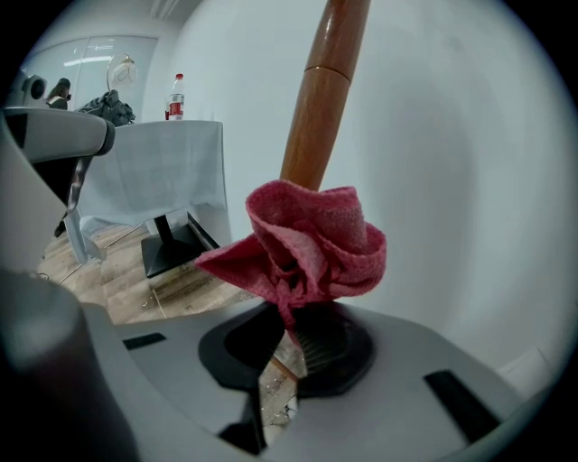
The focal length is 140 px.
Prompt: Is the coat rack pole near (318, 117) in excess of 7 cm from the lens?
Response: Yes.

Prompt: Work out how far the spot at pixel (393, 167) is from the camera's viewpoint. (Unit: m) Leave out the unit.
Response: 0.199

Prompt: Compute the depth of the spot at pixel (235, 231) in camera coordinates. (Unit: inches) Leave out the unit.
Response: 21.1

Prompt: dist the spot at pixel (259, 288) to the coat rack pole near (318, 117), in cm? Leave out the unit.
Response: 13.5

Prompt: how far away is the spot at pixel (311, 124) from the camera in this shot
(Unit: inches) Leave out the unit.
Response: 3.5

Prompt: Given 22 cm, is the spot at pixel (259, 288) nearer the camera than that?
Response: Yes.

